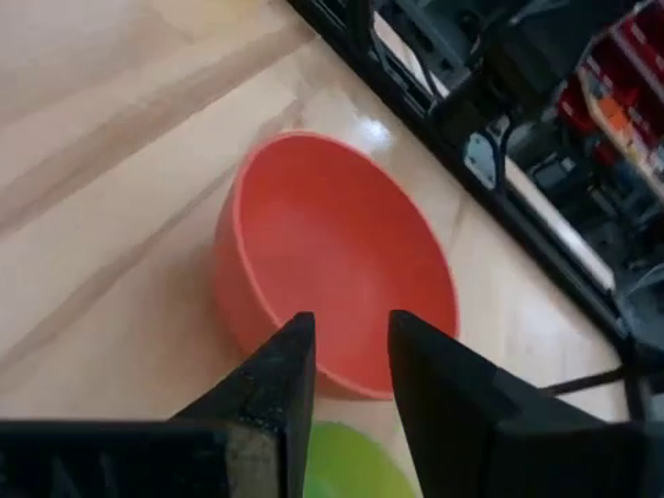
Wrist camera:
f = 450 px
the green bowl at (352,469) vert. offset from the gripper's centerline, wrist cam:
12.4 centimeters down
lateral gap from the jaws to the green bowl at (352,469):
1.4 centimeters to the right
TCP advance needed to reach the green bowl at (352,469):
7.6 centimeters
gap fingertips the orange bowl at (327,248):
18.5 centimeters
